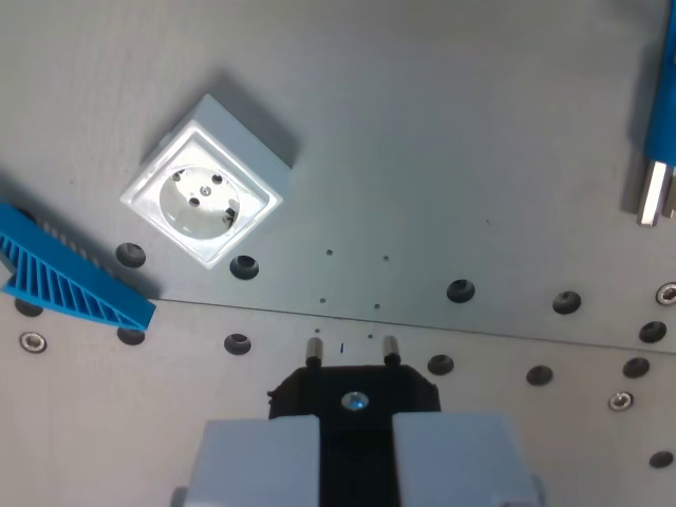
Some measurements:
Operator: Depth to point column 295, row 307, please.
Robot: ~41.9 cm
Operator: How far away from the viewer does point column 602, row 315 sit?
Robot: ~42.7 cm
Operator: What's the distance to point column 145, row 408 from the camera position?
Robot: ~45.8 cm
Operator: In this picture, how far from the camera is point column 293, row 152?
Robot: ~37.0 cm
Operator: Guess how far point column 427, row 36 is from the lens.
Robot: ~34.2 cm
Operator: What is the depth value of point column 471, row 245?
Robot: ~40.0 cm
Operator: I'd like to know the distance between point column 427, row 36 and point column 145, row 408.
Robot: ~30.9 cm
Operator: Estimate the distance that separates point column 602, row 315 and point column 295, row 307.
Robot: ~20.0 cm
